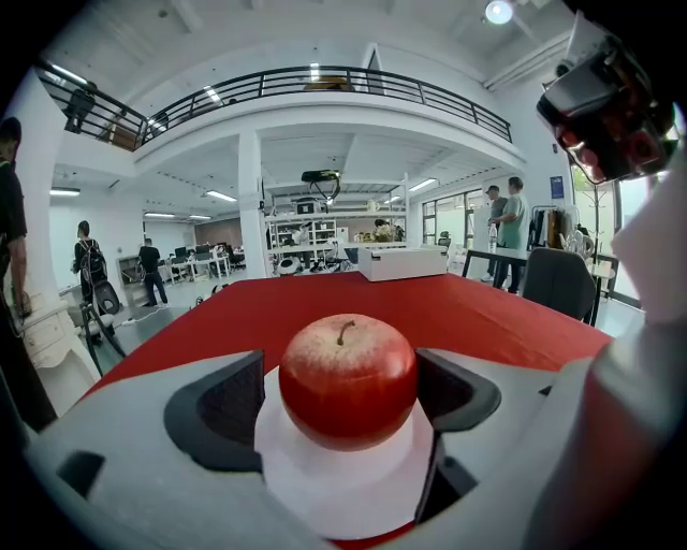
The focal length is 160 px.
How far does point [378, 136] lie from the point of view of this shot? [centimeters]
Point [378, 136] sits about 231.9cm away.
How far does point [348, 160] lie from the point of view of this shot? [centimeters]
Point [348, 160] sits about 296.9cm away.
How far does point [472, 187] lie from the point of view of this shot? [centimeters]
Point [472, 187] sits about 397.0cm away.
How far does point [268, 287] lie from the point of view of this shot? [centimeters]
Point [268, 287] sits about 43.0cm away.
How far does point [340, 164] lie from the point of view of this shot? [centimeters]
Point [340, 164] sits about 345.6cm away.
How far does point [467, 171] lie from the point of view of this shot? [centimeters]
Point [467, 171] sits about 346.3cm away.
